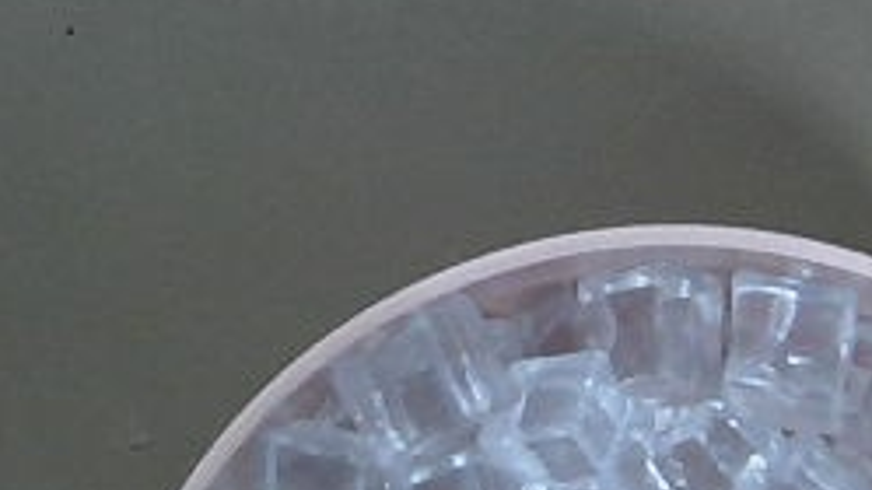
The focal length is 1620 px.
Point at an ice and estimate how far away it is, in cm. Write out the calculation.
Location: (786, 316)
Edges: (728, 344), (850, 358)
Apparent size = √((850 - 728)² + (358 - 344)²) = 123 px
Actual size ≈ 2.2 cm
Distance from the camera = focal length · actual size / apparent size = 1620 · 2.2 / 123 = 29.0 cm
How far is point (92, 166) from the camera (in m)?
0.370
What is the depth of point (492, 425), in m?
0.295
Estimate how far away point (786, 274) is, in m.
0.288
